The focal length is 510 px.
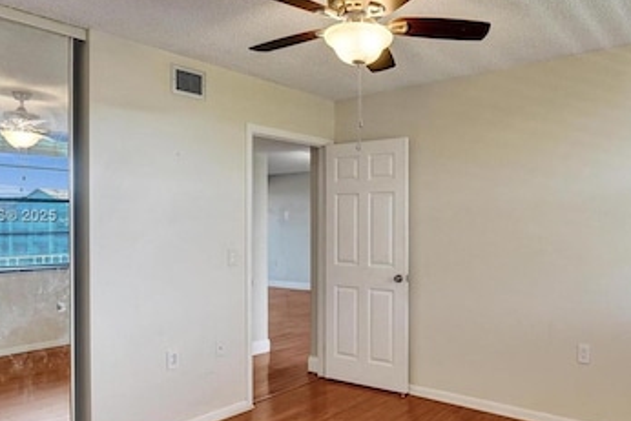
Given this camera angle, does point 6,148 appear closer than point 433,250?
Yes

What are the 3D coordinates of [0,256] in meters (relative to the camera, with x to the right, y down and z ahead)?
(-1.54, 0.23, 2.93)

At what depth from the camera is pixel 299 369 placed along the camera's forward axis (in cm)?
488

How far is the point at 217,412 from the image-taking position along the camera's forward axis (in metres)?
3.72

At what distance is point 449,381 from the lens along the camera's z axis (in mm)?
3736

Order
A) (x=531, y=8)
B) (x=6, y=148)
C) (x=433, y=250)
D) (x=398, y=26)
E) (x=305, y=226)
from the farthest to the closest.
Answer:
(x=305, y=226), (x=433, y=250), (x=6, y=148), (x=531, y=8), (x=398, y=26)

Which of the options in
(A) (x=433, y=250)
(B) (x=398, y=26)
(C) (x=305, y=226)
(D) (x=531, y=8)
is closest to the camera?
(B) (x=398, y=26)

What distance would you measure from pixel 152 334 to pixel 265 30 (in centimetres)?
198

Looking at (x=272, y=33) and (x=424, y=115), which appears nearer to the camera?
(x=272, y=33)

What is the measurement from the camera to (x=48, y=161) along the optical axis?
10.1 ft

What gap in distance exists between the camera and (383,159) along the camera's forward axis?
4.12 metres

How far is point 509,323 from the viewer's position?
340 cm

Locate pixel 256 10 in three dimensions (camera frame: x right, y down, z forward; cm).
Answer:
(-28, -103, 276)

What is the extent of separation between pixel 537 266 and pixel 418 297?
1.00m

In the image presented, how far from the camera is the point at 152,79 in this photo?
3464mm

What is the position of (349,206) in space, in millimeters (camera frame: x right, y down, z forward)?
(317, -29, 4360)

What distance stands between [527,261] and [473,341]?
74 centimetres

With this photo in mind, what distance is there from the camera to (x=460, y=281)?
3.69 m

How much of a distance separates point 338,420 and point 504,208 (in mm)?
1867

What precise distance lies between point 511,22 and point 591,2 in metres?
0.43

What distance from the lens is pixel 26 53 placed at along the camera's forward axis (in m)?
3.05

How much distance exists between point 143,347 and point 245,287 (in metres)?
0.83
